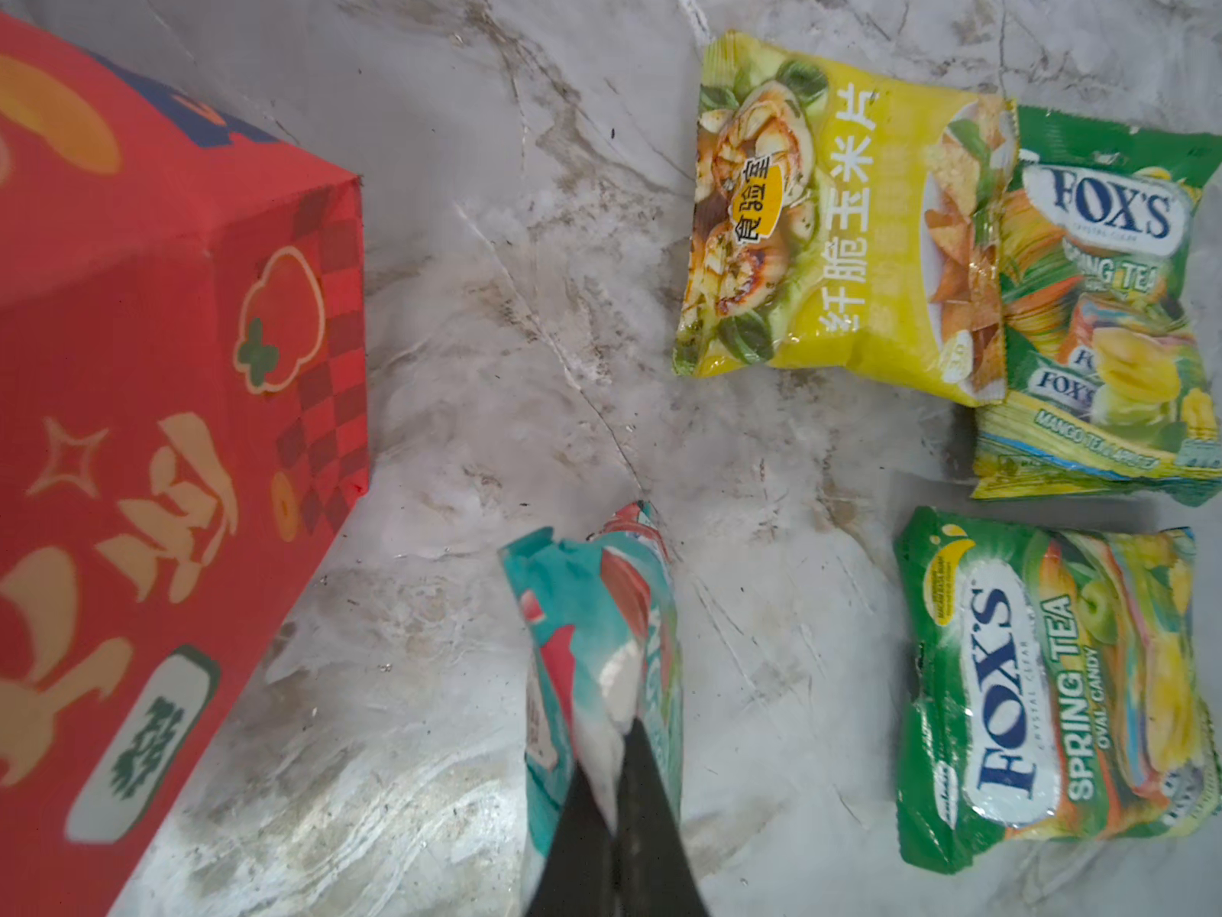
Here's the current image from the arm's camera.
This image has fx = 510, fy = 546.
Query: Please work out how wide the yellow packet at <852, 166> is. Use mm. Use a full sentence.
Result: In reality, the yellow packet at <852, 166> is 127 mm wide.
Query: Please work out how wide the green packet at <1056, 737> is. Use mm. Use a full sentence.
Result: In reality, the green packet at <1056, 737> is 115 mm wide.
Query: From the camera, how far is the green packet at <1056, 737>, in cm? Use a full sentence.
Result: The distance between the lens and the green packet at <1056, 737> is 20.1 cm.
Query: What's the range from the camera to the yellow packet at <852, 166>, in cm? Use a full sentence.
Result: The camera sees the yellow packet at <852, 166> at a depth of 19.9 cm.
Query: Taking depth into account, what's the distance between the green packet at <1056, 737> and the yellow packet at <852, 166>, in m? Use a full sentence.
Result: A string stretched from the green packet at <1056, 737> to the yellow packet at <852, 166> would measure 0.224 m.
